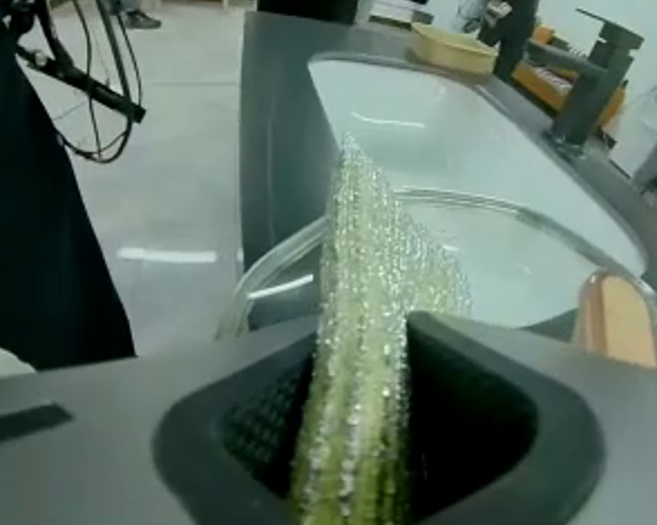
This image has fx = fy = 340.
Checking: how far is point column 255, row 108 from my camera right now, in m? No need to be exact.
0.29 m
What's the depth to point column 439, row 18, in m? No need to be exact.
3.68 m
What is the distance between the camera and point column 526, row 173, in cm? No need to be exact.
37 cm
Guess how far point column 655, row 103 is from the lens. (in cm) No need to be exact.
164 cm
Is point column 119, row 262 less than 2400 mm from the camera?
Yes
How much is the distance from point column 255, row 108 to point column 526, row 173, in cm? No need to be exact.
34 cm
